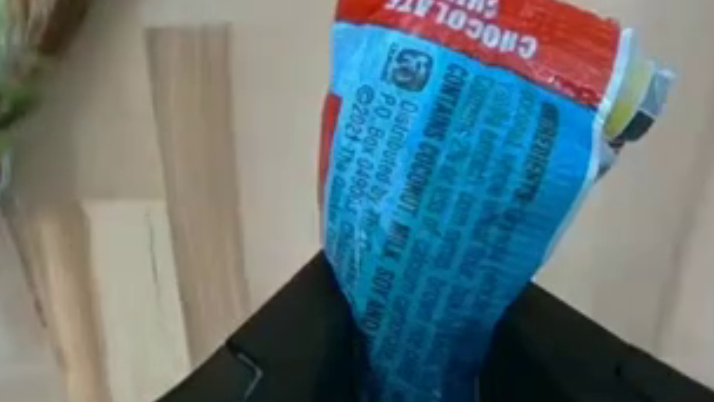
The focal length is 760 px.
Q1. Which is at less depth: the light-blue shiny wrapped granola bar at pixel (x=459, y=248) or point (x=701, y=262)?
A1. light-blue shiny wrapped granola bar at pixel (x=459, y=248)

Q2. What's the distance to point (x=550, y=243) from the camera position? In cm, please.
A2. 8.2

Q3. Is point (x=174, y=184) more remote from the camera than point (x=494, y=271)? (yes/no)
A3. Yes

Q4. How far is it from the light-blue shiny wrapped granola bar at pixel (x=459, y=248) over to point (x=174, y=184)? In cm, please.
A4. 15.5

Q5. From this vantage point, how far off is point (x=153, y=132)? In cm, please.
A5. 21.3

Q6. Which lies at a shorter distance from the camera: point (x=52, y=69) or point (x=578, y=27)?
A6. point (x=578, y=27)

